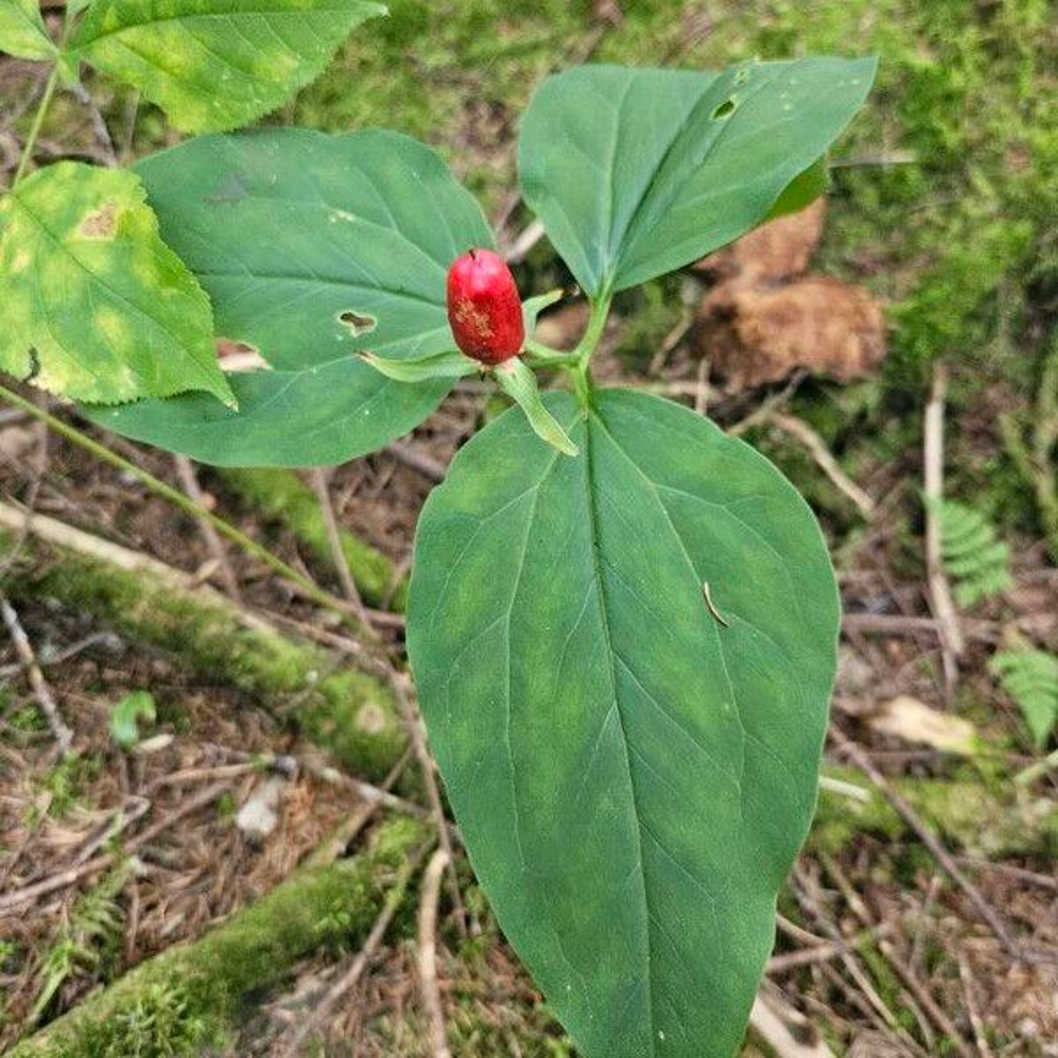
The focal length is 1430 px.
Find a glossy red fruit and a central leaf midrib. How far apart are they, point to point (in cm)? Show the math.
Glossy red fruit: pixel (485, 307), depth ≈ 23.1 cm
Central leaf midrib: pixel (616, 700), depth ≈ 23.4 cm
Gap across the image ≈ 6.7 cm
Depth gap = 23.4 - 23.1 = 0.3 cm
Total distance = sqrt(gap across the image^2 + depth gap^2) = sqrt(6.7^2 + 0.3^2) = 6.7 cm
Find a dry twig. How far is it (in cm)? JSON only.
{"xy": [933, 531], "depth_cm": 32.9}
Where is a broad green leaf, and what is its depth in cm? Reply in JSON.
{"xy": [311, 288], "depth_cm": 26.4}
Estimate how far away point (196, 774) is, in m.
0.29
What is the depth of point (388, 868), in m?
0.28
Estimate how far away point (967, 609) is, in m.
0.33
